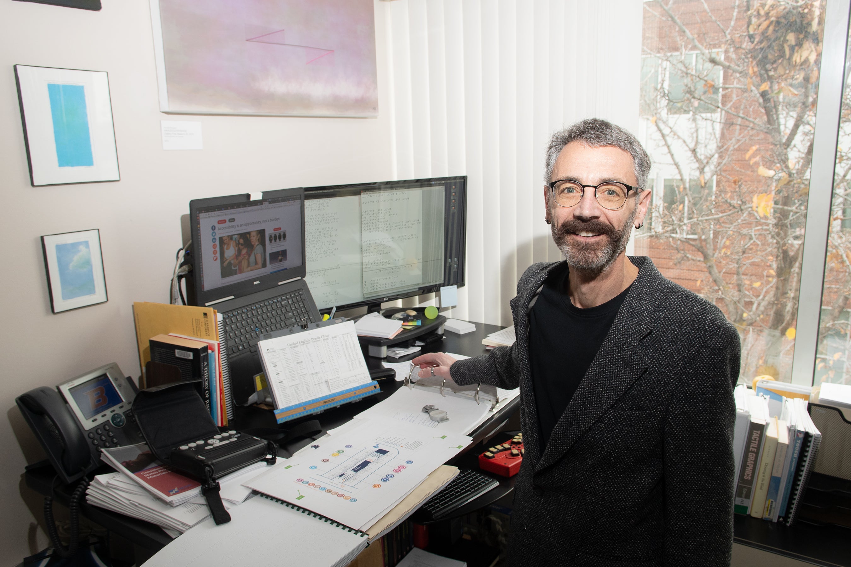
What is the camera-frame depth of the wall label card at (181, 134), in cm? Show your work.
Edges: (161, 134), (201, 134)
Physical size across the view ≈ 12.2 cm
Size in pixels = 201 - 161 = 40 px
Focal length ≈ 570 px
Distance = focal length × physical size / size in pixels = 570 × 12.2 / 40 = 173.8 cm
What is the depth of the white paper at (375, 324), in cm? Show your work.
Edges: (354, 323), (402, 328)
Physical size across the view ≈ 16.3 cm
Size in pixels = √((402 - 354)² + (328 - 323)²) = 48 px
Distance = focal length × physical size / size in pixels = 570 × 16.3 / 48 = 193.6 cm
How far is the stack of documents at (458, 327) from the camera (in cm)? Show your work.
Edges: (445, 323), (475, 330)
Physical size across the view ≈ 12.1 cm
Size in pixels = √((475 - 445)² + (330 - 323)²) = 31 px
Distance = focal length × physical size / size in pixels = 570 × 12.1 / 31 = 222.5 cm
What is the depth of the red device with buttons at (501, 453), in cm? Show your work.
Edges: (479, 466), (523, 444)
Physical size across the view ≈ 13.9 cm
Size in pixels = √((523 - 479)² + (466 - 444)²) = 49 px
Distance = focal length × physical size / size in pixels = 570 × 13.9 / 49 = 161.7 cm
